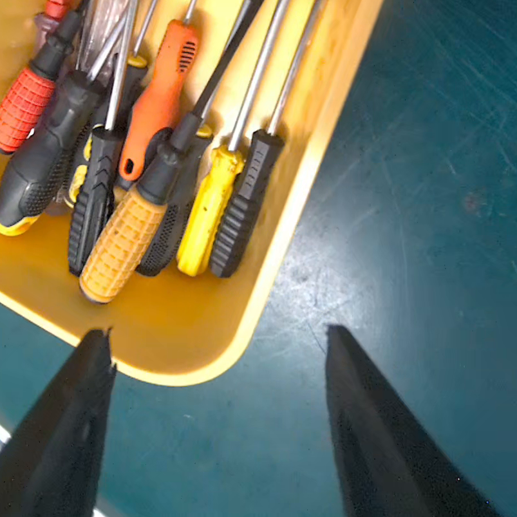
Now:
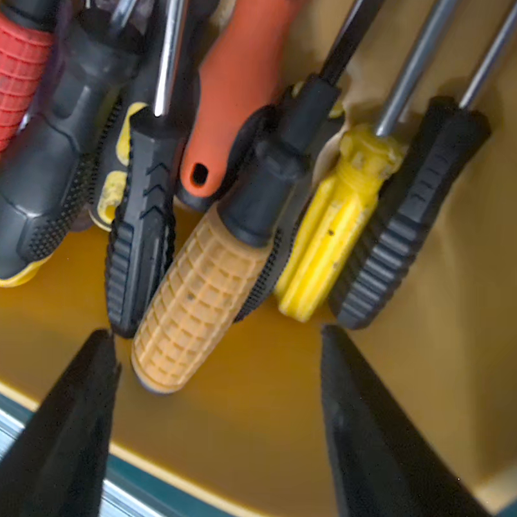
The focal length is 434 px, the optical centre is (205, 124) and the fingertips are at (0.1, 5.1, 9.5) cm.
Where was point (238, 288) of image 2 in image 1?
[143, 228]
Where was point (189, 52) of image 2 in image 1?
[127, 98]
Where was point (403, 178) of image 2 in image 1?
[242, 174]
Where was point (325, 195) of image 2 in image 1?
[203, 186]
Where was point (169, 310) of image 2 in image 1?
[103, 243]
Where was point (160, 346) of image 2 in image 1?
[97, 267]
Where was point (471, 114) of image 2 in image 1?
[274, 136]
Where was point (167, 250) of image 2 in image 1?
[107, 214]
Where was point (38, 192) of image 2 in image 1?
[36, 167]
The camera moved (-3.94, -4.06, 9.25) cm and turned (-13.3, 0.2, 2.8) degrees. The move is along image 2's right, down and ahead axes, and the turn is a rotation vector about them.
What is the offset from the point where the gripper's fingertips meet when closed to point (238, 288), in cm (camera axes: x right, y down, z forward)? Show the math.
In image 1: (143, 228)
Lens distortion: small
Without the rotation = (143, 228) rotated by (13.3, -0.2, -2.8) degrees = (146, 128)
Parallax in y = 128 − 288 = -160 px
Pixels from centre = 128 − 124 = 4 px
Depth = (focal length × move down − pixels from centre × move ahead) ÷ parallax = (434 × (-4.06) − 4 × 9.25) ÷ (-160) = (-1762.04 − 37) ÷ (-160) = -1799.04 ÷ (-160) = 11.2 cm
Right of the camera ≈ 0.8 cm
Down from the camera ≈ 4.0 cm
From the fingertips = (right, down, depth) − fingertips = (0.8, 4.0, 11.2) − (0.1, 5.1, 9.5) = (0.7, -1.1, 1.7) cm
Between the fingers? no
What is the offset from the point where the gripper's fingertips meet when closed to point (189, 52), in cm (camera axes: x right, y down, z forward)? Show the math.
In image 1: (127, 98)
Lens distortion: small
Without the rotation = (127, 98) rotated by (13.3, -0.2, -2.8) degrees = (118, -2)
Parallax in x = 118 − 189 = -71 px
Pixels from centre = 118 − 205 = -87 px
Depth = (focal length × move right − pixels from centre × move ahead) ÷ parallax = (434 × (-3.94) − (-87) × 9.25) ÷ (-71) = (-1709.96 − (-804.75)) ÷ (-71) = -905.21 ÷ (-71) = 12.7 cm
Right of the camera = (x − centre x) × depth ÷ focal length = (189 − 205) × 12.7 ÷ 434 = -0.5 cm
Down from the camera = (y − centre y) × depth ÷ focal length = (52 − 124) × 12.7 ÷ 434 = -2.1 cm
From the fingertips = (right, down, depth) − fingertips = (-0.5, -2.1, 12.7) − (0.1, 5.1, 9.5) = (-0.6, -7.2, 3.2) cm
Between the fingers? no
